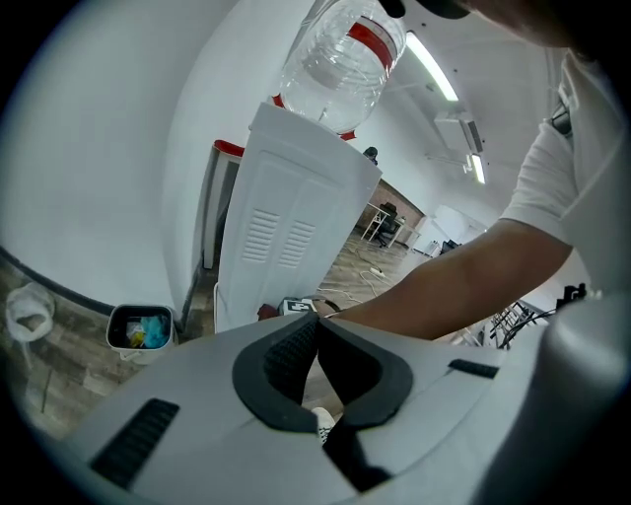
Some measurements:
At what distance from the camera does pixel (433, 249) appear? Depth: 4839 mm.
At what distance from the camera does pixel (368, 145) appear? Depth: 2524 mm.
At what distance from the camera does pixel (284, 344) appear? Depth: 69 mm.
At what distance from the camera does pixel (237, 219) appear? Depth: 255 mm.
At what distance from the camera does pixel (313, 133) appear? Depth: 216 mm.
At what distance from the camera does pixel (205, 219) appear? Depth: 697 mm.
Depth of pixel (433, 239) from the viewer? It's about 4681 mm away.
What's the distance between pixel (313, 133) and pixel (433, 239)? approx 6225 mm
